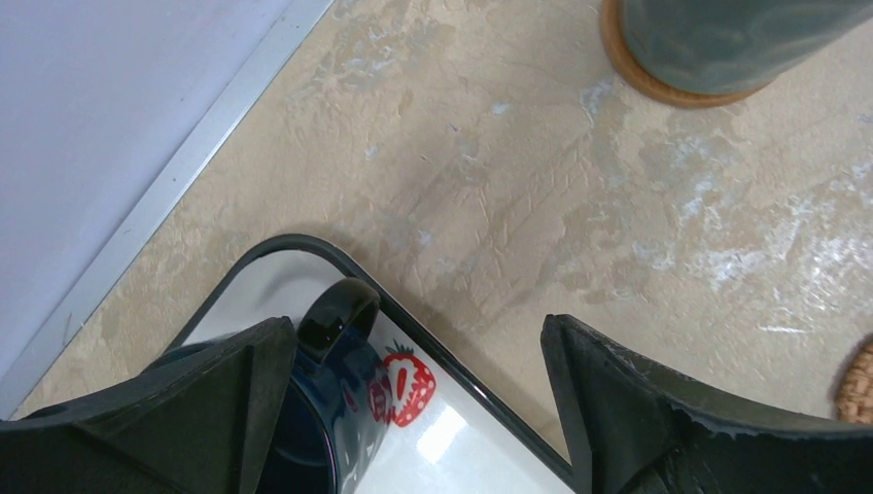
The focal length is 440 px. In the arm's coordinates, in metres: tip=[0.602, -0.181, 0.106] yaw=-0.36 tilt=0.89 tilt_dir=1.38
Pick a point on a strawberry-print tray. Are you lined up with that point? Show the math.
Strawberry-print tray: pixel (459, 447)
Spot straight below the gripper: (458, 307)
Error right in the image ~ 0.001 m
Error up in the image ~ -0.071 m
Image right, in the arm's axes = (cos(yaw), sin(yaw)) = (cos(-0.36), sin(-0.36)) = (0.936, -0.352)
Image up, in the arm's axes = (-sin(yaw), cos(yaw)) = (0.352, 0.936)
Move = error right * image right + error up * image up = 0.001 * (0.936, -0.352) + (-0.071) * (0.352, 0.936) = (-0.024, -0.067) m
New position = tip + move = (0.602, -0.181) + (-0.024, -0.067) = (0.578, -0.248) m
Length of the move = sqrt((-0.024)**2 + (-0.067)**2) = 0.071 m
Lined up (within 0.02 m)? 0.071 >= 0.02, so no
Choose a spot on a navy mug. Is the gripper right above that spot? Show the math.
Navy mug: pixel (335, 416)
Spot straight below the gripper: (458, 307)
Error right in the image ~ -0.036 m
Error up in the image ~ -0.037 m
Image right, in the arm's axes = (cos(yaw), sin(yaw)) = (cos(-0.36), sin(-0.36)) = (0.936, -0.352)
Image up, in the arm's axes = (-sin(yaw), cos(yaw)) = (0.352, 0.936)
Move = error right * image right + error up * image up = -0.036 * (0.936, -0.352) + (-0.037) * (0.352, 0.936) = (-0.047, -0.022) m
New position = tip + move = (0.602, -0.181) + (-0.047, -0.022) = (0.555, -0.203) m
Length of the move = sqrt((-0.047)**2 + (-0.022)**2) = 0.052 m
Lined up (within 0.02 m)? 0.052 >= 0.02, so no
